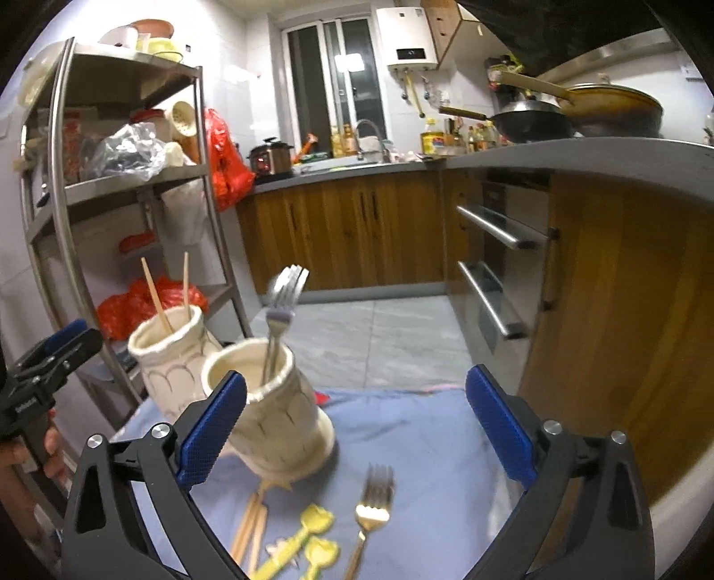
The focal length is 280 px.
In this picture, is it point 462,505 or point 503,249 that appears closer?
point 462,505

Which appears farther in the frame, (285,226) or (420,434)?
(285,226)

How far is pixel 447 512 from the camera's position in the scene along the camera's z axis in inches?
6.45

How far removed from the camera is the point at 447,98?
1506 mm

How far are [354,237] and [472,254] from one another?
0.756 metres

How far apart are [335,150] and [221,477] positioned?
81.33 inches

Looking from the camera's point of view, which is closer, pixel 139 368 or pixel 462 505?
pixel 462 505

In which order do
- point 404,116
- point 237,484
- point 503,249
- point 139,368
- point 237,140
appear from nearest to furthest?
point 237,484
point 139,368
point 503,249
point 237,140
point 404,116

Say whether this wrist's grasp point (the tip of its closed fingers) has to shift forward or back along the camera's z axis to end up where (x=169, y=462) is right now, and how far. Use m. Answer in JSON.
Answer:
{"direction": "back", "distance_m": 0.079}

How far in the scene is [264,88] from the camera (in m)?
1.505

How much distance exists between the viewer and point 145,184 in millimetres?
474

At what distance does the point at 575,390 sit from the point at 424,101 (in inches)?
77.52

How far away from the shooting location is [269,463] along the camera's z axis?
0.631 ft

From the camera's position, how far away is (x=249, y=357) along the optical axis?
22.6 cm

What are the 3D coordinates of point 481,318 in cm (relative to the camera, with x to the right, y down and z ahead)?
(42.0, 7.9, 86.5)

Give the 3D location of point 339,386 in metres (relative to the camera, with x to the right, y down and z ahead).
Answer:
(-0.072, 0.362, 1.055)

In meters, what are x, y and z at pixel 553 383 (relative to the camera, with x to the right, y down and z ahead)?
(0.344, 0.154, 0.376)

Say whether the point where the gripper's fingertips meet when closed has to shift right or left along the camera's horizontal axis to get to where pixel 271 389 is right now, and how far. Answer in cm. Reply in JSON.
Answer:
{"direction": "left", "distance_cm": 6.1}

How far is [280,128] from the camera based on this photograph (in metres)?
1.687

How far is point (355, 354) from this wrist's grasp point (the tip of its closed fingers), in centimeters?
113.0

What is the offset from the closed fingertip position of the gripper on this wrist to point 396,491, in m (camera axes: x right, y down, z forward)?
(0.033, 0.134, 0.063)

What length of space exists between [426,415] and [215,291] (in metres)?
0.818

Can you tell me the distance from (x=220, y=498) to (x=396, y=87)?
220.3 centimetres

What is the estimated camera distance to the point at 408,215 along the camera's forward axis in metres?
1.421

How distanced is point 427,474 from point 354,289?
4.801 feet

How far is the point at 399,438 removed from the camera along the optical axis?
246mm

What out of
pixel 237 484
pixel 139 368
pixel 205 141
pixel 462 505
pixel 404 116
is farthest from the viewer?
pixel 404 116
